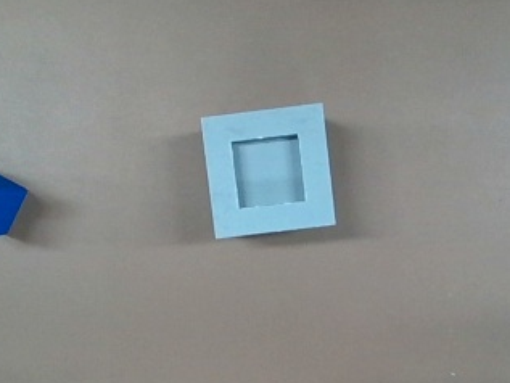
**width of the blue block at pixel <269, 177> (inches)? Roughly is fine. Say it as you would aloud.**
four inches

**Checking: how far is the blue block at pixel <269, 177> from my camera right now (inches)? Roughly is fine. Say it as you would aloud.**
nineteen inches

